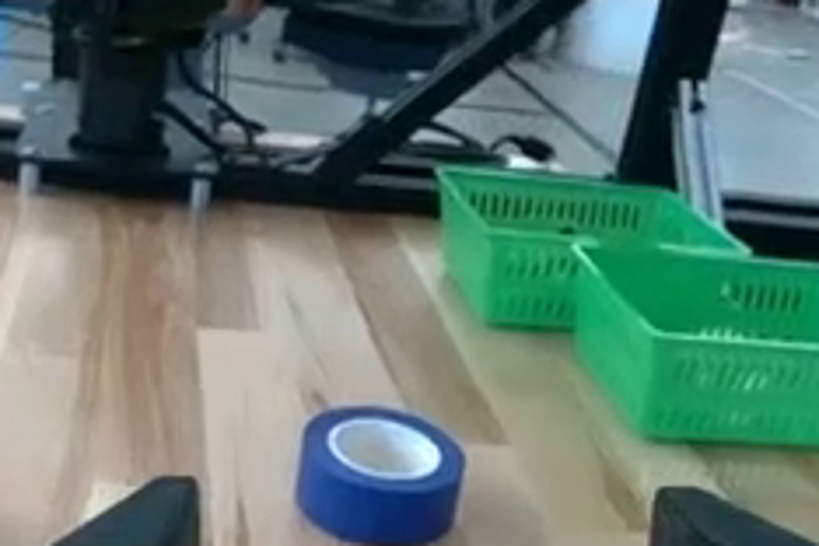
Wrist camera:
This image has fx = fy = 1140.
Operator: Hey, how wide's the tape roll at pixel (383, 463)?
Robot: Roughly 0.058 m.
